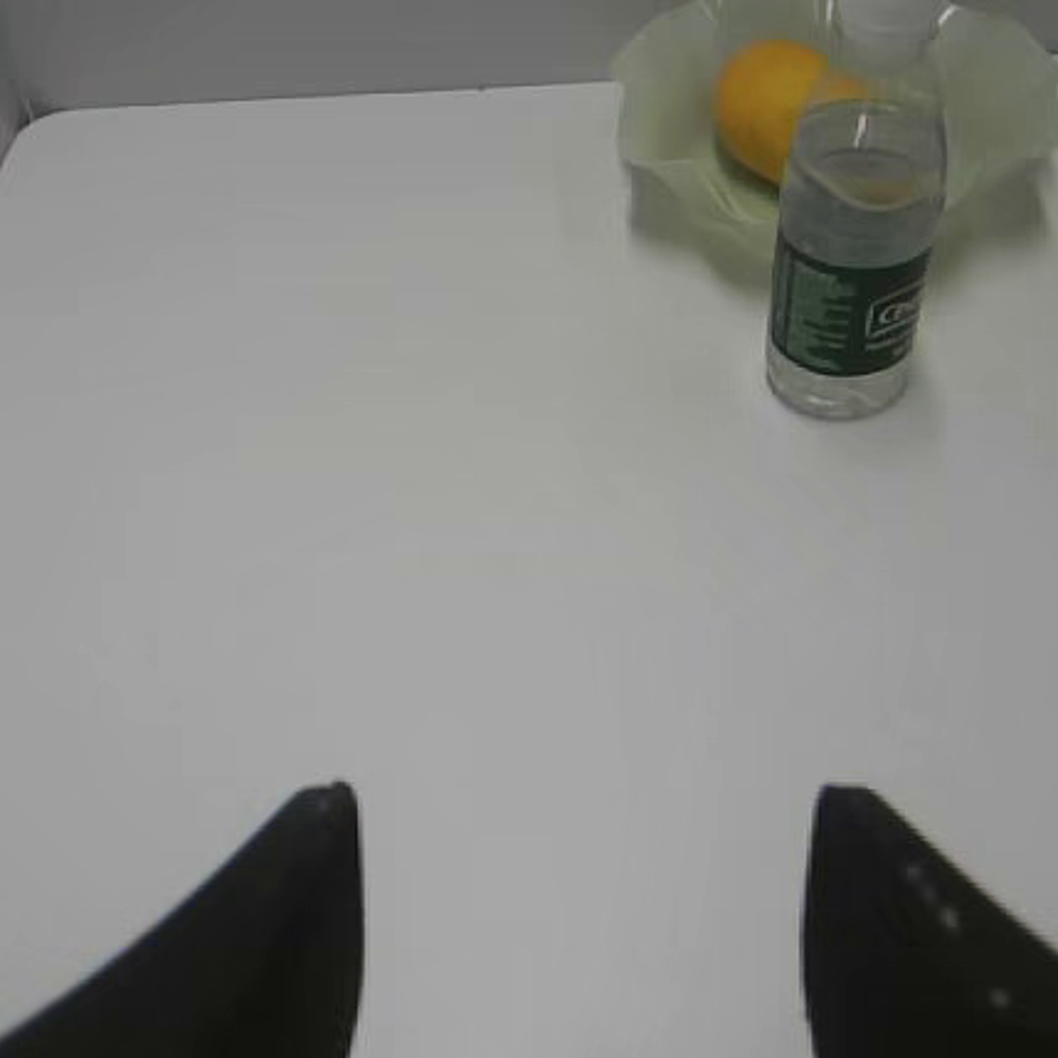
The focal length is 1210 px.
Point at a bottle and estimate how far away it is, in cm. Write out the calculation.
Location: (866, 161)
Opposite edges: (780, 200), (940, 214)
Span in the image = √((940 − 780)² + (214 − 200)²) = 161 px
Actual span ≈ 5.7 cm
Distance = focal length × actual span / span in the image = 1210 × 5.7 / 161 = 42.8 cm
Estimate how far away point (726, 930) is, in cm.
35.9
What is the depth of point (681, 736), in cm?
40.4
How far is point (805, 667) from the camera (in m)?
0.42
